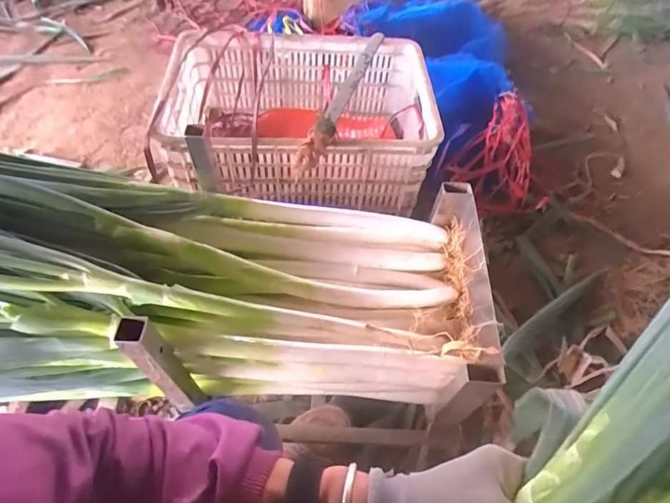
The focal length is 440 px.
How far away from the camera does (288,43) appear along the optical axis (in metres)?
0.90

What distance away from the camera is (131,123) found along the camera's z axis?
1111 millimetres

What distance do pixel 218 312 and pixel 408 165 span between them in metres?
0.48

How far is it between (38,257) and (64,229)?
6.5 cm

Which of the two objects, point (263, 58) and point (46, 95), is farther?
point (46, 95)

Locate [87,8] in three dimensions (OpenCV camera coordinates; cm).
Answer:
(-68.7, -67.5, 120.8)

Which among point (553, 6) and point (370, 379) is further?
point (553, 6)

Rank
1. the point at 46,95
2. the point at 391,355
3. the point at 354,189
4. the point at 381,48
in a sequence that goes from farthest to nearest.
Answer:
the point at 46,95
the point at 381,48
the point at 354,189
the point at 391,355

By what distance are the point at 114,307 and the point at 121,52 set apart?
96.8 cm

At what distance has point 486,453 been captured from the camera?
0.29 metres

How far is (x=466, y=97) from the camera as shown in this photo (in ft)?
3.71

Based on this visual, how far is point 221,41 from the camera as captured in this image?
2.934 feet

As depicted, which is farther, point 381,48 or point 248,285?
point 381,48

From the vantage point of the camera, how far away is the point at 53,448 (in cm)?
24.5

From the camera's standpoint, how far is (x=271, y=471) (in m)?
0.28

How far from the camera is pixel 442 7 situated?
144.6 centimetres

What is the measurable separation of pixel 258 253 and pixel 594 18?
1.65 m

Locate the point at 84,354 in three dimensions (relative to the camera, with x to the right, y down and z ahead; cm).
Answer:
(-25.1, 10.3, 43.6)

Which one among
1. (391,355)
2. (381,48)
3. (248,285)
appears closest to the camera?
(391,355)

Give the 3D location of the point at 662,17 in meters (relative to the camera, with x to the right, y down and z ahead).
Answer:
(1.173, -0.838, 1.560)

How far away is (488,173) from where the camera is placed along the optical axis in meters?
1.06

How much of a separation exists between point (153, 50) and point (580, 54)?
1374mm

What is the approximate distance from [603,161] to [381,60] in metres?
0.67
